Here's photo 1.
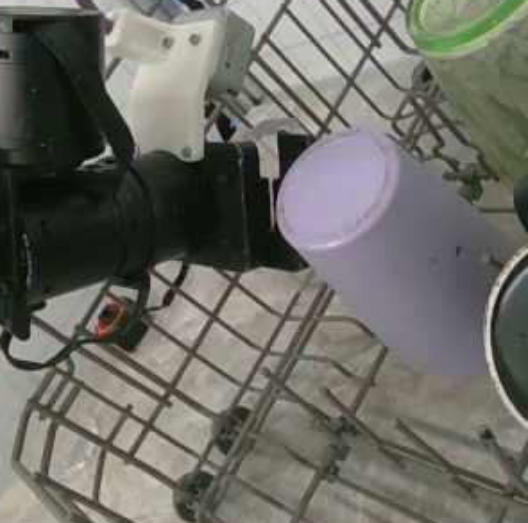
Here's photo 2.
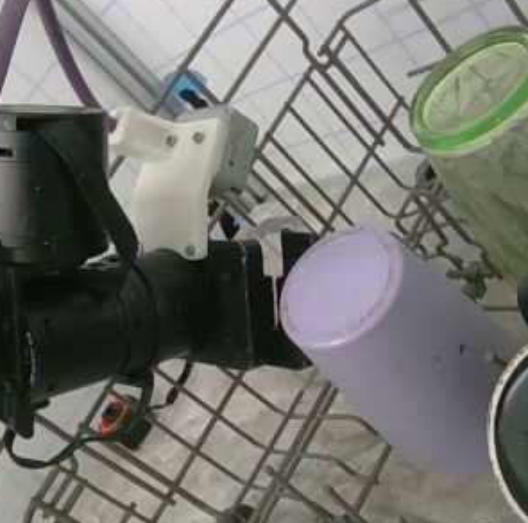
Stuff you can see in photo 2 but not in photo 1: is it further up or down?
Up.
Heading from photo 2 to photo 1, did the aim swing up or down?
Down.
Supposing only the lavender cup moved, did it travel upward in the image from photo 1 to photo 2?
No.
